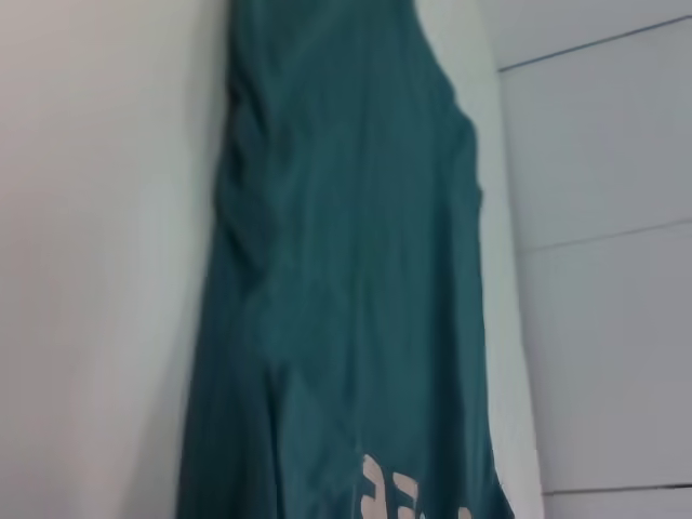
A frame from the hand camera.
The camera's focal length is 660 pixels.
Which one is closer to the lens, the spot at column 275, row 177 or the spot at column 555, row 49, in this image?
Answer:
The spot at column 275, row 177.
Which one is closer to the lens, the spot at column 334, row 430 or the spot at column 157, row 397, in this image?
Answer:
The spot at column 157, row 397.
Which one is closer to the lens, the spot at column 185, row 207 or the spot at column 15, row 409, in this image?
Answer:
The spot at column 15, row 409.
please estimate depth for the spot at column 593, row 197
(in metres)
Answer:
1.081 meters.
